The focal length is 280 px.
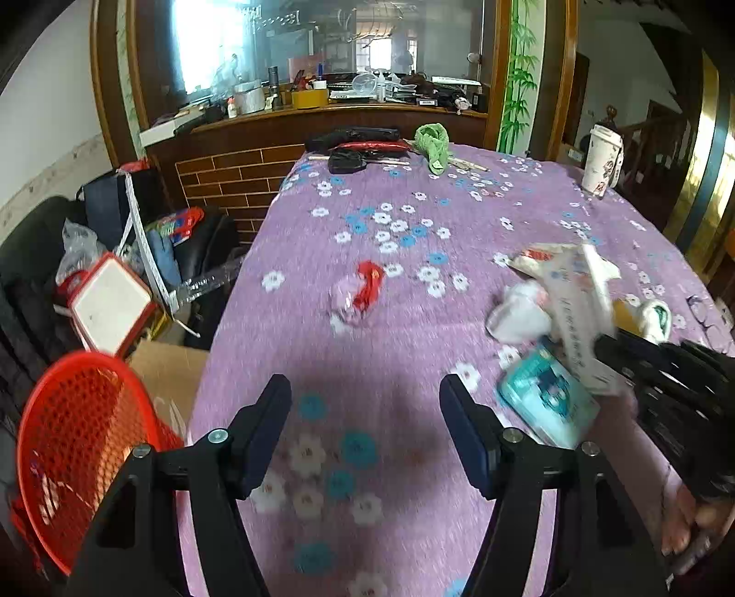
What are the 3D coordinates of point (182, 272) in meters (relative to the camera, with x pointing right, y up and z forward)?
(-0.537, 0.098, 0.701)

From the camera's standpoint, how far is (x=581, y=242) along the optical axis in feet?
1.122

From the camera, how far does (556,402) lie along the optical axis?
158mm

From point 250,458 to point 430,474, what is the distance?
4.97 inches

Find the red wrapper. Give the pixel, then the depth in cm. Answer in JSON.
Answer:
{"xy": [361, 294], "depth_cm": 21.6}

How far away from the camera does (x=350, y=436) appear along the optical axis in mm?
168

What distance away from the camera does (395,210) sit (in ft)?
1.200

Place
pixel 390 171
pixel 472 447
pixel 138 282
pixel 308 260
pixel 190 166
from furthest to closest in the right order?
pixel 190 166
pixel 138 282
pixel 390 171
pixel 308 260
pixel 472 447

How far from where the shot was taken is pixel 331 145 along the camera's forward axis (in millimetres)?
494

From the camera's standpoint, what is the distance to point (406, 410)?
18.2 centimetres

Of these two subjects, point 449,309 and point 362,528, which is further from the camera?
point 449,309

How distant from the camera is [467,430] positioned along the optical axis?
8.2 centimetres

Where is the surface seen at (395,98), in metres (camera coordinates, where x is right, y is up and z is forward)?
(0.090, 0.621, 0.676)

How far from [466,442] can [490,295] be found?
0.204 metres

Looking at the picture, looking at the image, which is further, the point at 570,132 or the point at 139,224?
the point at 570,132

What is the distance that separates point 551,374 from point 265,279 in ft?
0.869

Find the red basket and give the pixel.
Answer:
(78, 455)

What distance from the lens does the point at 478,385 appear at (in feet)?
0.637

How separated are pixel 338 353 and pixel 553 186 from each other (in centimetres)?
61.5
